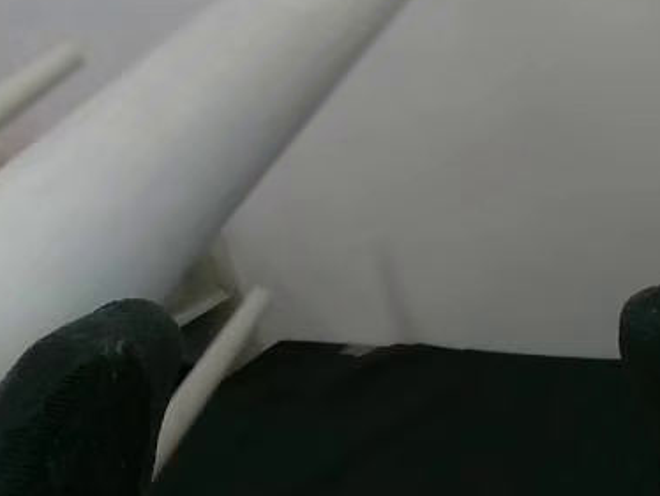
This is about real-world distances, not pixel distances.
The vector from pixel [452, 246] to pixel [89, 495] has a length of 741 millimeters.
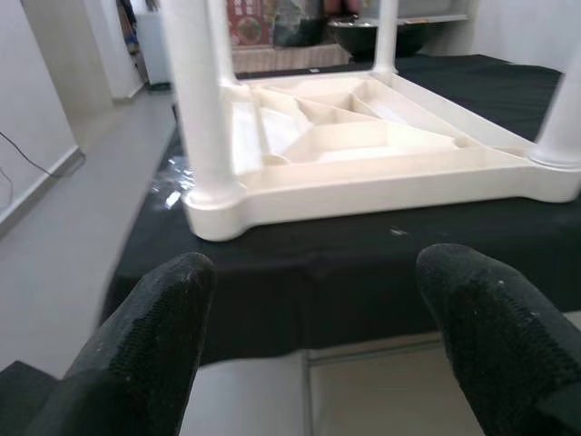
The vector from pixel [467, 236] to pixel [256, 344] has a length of 195 millimeters.
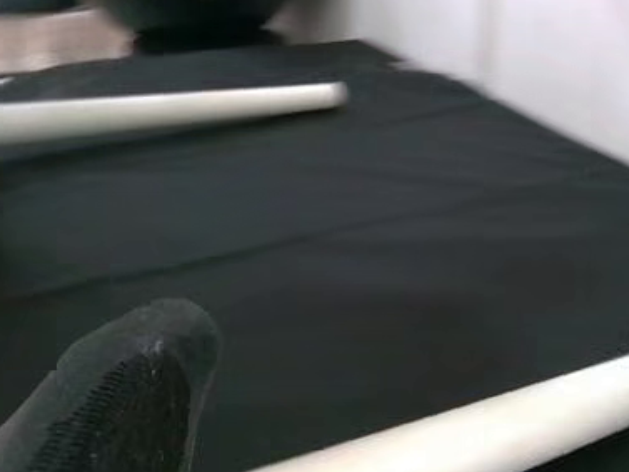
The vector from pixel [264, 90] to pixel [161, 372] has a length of 671 millimeters.
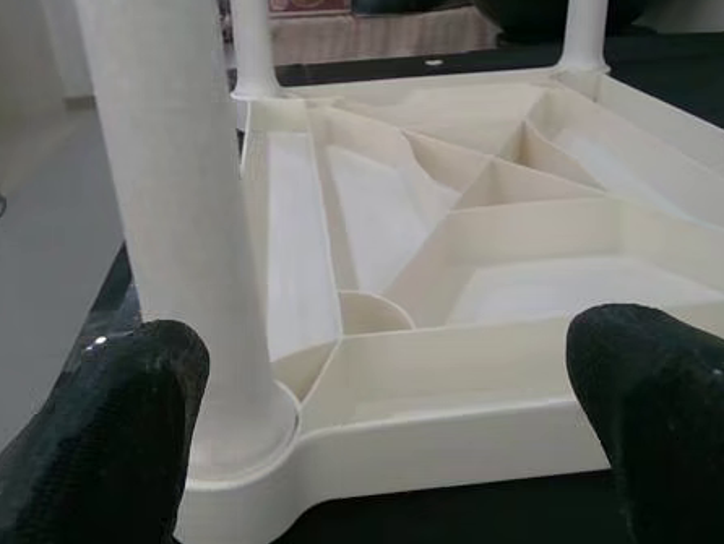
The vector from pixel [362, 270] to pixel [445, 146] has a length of 137 millimeters.
